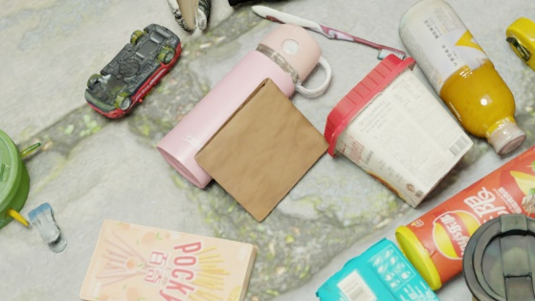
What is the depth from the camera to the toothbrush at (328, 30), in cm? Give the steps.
Edges: (251, 8), (401, 58)
Real span across the view ~ 18.0 cm
Span in the image = sqrt((401 - 251)**2 + (58 - 8)**2) = 158 px
Focal length ~ 880 px
Depth = focal length * real span / span in the image = 880 * 18.0 / 158 = 100.3 cm
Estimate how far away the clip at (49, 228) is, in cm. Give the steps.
Edges: (36, 206), (58, 253)
Real span across the view ~ 5.2 cm
Span in the image = sqrt((58 - 36)**2 + (253 - 206)**2) = 52 px
Depth = focal length * real span / span in the image = 880 * 5.2 / 52 = 88.0 cm
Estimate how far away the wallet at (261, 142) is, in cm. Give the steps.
Edges: (299, 111), (225, 191)
Real span across the view ~ 11.2 cm
Span in the image = sqrt((299 - 225)**2 + (191 - 111)**2) = 109 px
Depth = focal length * real span / span in the image = 880 * 11.2 / 109 = 90.4 cm
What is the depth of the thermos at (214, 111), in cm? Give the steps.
Edges: (172, 167), (317, 41)
Real span across the view ~ 20.5 cm
Span in the image = sqrt((317 - 172)**2 + (167 - 41)**2) = 192 px
Depth = focal length * real span / span in the image = 880 * 20.5 / 192 = 94.0 cm
